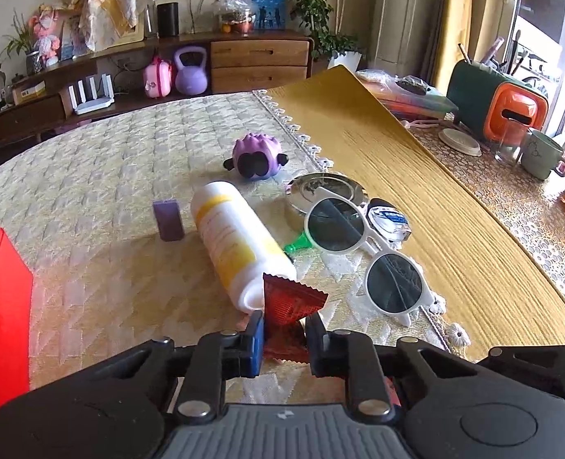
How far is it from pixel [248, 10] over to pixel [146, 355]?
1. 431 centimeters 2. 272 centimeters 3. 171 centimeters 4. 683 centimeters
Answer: 3
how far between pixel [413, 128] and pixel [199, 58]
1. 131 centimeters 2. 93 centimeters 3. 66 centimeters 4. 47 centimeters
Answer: 1
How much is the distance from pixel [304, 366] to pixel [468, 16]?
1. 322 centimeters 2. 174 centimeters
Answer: 2
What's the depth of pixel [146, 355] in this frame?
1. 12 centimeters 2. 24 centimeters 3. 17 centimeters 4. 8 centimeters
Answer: 4
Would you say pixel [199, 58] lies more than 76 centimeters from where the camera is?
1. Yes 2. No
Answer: 1
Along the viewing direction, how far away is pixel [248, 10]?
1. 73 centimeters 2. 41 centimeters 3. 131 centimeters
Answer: 3
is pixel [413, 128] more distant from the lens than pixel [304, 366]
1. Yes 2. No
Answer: 1
